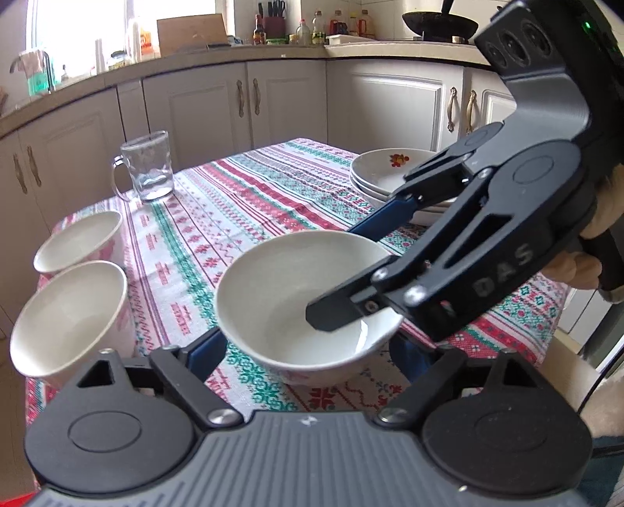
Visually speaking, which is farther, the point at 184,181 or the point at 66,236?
the point at 184,181

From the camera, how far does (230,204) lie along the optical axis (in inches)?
14.61

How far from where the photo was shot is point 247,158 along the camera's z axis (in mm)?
532

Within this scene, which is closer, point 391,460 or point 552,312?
point 391,460

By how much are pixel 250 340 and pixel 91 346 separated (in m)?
0.10

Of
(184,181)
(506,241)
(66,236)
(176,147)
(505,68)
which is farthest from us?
(176,147)

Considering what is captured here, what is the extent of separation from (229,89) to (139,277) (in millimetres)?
905

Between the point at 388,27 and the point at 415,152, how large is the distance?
1364 mm

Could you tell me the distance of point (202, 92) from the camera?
83.6cm

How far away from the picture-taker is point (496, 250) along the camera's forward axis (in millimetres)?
67

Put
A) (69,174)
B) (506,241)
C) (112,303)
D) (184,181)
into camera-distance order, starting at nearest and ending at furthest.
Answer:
(506,241), (112,303), (184,181), (69,174)

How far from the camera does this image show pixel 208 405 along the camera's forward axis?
64mm

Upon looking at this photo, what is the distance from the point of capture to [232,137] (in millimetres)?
996

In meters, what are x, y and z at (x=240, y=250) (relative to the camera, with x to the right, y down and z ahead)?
(-0.068, -0.012, 0.284)

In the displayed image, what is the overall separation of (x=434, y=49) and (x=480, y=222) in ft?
2.87

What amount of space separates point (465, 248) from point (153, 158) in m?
0.42

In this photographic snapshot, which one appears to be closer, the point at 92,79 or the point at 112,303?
the point at 112,303

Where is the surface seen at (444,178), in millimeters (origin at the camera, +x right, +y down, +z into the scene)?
(78, -48, 150)

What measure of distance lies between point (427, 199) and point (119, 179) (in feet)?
3.24

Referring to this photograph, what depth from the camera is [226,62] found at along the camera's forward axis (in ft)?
2.68

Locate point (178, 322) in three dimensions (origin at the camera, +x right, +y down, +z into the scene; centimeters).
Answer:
(-10.3, 4.7, 20.9)

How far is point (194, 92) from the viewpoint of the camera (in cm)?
81.9

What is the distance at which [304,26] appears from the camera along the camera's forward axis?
107.3cm
